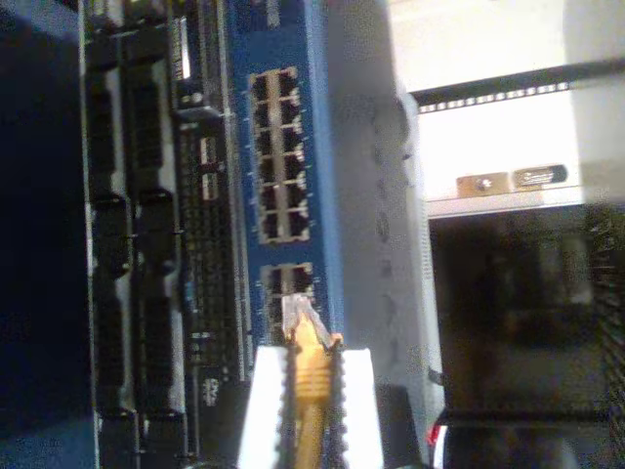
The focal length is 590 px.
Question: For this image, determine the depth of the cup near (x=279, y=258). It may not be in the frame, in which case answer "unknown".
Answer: unknown

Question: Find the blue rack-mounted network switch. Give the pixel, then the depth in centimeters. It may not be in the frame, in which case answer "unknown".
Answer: (x=293, y=147), 28.9 centimetres

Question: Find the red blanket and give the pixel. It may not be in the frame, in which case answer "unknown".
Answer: unknown

